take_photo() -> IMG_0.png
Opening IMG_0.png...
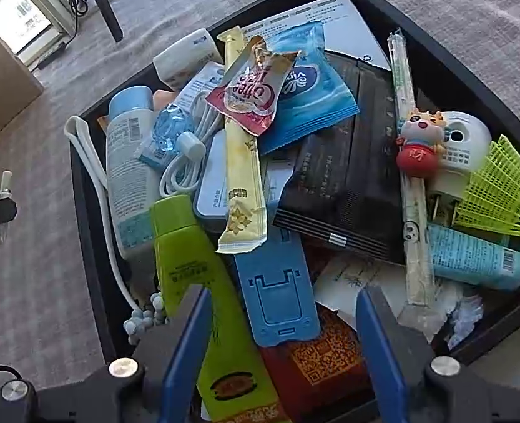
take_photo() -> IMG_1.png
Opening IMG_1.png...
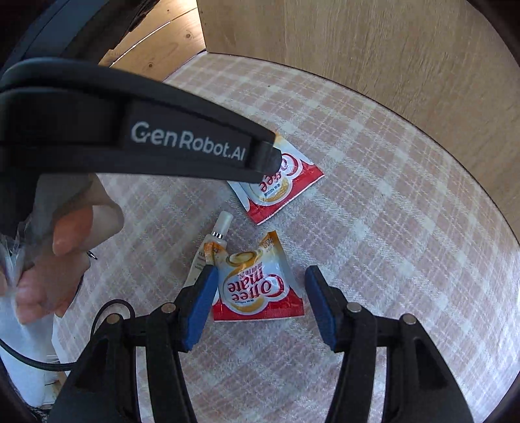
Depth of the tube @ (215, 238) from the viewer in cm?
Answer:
13.4 centimeters or so.
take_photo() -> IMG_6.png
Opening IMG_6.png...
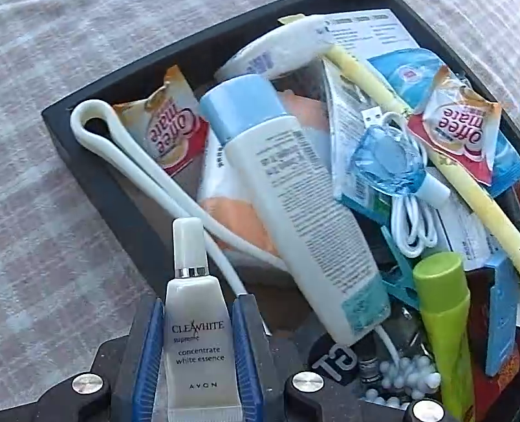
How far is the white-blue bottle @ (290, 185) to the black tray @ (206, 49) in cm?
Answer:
I'd say 11.7 centimeters.
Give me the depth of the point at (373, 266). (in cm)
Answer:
It's roughly 18.3 centimeters from the lens.
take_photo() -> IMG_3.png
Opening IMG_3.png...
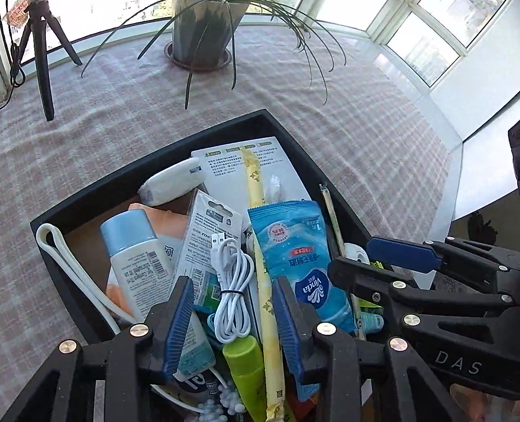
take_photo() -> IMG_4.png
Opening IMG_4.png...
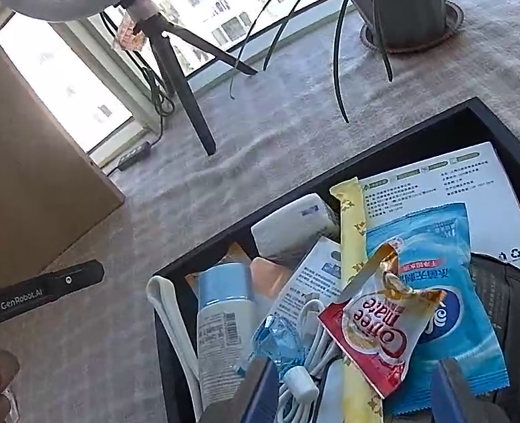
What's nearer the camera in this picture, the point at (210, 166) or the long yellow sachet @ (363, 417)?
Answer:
Pretty sure it's the long yellow sachet @ (363, 417).
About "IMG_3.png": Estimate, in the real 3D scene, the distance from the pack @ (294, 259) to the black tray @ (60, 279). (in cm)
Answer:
Just about 19.2 centimeters.
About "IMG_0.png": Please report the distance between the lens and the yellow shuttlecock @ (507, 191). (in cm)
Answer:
About 17.4 centimeters from the camera.
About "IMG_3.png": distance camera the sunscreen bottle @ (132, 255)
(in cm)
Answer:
It's 15.9 centimeters away.
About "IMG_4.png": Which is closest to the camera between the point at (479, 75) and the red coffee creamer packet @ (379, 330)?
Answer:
Should be the red coffee creamer packet @ (379, 330).
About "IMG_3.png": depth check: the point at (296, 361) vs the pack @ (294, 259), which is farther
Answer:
I think the pack @ (294, 259).
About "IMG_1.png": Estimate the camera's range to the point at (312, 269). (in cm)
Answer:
10.6 centimeters.
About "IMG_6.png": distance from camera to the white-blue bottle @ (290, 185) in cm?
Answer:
Depth: 17.6 centimeters.
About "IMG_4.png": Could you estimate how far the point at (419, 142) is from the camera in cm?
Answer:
Looks like 29.1 centimeters.
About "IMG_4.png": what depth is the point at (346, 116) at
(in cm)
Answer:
Maybe 41.1 centimeters.
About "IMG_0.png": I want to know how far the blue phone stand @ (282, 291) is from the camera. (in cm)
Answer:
Its depth is about 19.1 centimeters.
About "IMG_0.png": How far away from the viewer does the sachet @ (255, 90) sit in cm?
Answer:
Approximately 21.5 centimeters.
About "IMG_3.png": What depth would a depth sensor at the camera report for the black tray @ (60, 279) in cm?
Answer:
Around 14.9 centimeters.
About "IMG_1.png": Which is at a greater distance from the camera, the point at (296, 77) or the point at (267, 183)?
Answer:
It would be the point at (296, 77).
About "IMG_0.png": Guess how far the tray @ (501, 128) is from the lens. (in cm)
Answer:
I'd say 19.8 centimeters.
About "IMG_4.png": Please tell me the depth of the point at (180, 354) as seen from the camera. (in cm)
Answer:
Maybe 28.6 centimeters.
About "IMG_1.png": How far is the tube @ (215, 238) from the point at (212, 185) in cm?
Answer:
4.6 centimeters or so.
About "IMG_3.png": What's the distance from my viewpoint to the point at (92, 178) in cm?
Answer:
Its depth is about 23.8 centimeters.
